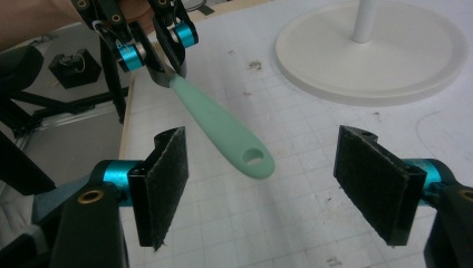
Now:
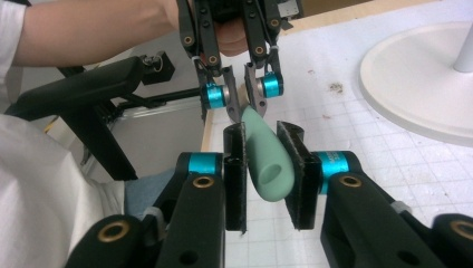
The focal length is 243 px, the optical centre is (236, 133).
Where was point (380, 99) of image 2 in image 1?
[294, 72]
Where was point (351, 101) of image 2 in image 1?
[270, 76]
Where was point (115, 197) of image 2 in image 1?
[20, 214]
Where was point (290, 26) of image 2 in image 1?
[212, 11]
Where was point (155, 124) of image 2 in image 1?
[84, 130]
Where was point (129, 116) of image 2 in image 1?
[51, 125]
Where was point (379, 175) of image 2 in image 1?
[297, 142]
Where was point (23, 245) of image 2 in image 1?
out of view
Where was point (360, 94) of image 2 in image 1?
[277, 69]
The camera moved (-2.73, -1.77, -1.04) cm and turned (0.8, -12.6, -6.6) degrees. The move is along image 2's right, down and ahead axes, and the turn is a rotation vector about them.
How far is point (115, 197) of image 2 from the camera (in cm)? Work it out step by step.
Same point in image 1: (20, 214)
Lens distortion: small
With the camera's turn undone = (20, 214) rotated by (-0.8, 12.6, 6.6) degrees = (94, 187)
Shift in x = 94 - 115 = -21 px
Pixels from centre = 94 - 236 = -142 px
Depth = (focal length * move right - pixels from centre * move ahead) / shift = (243 * (-2.73) - (-142) * (-1.04)) / (-21) = (-663.39 - 147.68) / (-21) = -811.07 / (-21) = 38.6 cm
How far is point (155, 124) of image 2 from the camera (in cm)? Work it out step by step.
Same point in image 1: (84, 130)
Lens distortion: small
With the camera's turn undone = (84, 130) rotated by (-0.8, 12.6, 6.6) degrees = (151, 121)
Shift in x = 151 - 155 = -4 px, too small to triangulate
Depth by eye ≈ 143.5 cm
